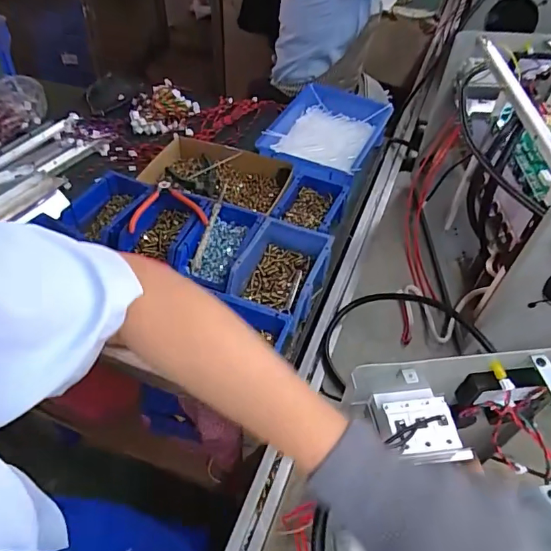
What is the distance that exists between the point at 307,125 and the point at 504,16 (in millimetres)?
525

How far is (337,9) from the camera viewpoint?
123.3cm

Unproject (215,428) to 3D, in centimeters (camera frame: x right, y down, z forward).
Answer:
(-10.2, 25.9, 78.0)

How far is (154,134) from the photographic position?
1.074 meters

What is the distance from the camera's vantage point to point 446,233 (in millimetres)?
905

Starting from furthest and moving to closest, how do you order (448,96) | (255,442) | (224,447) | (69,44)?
(69,44) → (448,96) → (224,447) → (255,442)

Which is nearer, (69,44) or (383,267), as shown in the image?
(383,267)

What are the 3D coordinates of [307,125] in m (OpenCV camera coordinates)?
(0.068, -0.332, 1.063)

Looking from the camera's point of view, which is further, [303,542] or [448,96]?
[448,96]

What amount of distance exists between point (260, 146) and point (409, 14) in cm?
101.8

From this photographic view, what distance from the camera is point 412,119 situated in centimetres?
119.8

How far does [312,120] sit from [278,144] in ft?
0.444

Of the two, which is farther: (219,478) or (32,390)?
(219,478)

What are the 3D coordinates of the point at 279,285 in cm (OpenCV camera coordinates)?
(0.4, 1.8, 77.0)

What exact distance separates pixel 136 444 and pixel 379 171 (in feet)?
2.605

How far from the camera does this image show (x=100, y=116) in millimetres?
1113

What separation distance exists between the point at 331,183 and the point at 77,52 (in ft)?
7.066

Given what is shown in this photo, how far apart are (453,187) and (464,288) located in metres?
0.193

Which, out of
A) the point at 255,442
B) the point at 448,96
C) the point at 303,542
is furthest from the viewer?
the point at 448,96

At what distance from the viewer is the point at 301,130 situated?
1.054 meters

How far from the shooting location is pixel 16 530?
240 mm

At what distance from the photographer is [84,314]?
0.281 metres

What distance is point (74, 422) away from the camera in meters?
0.980
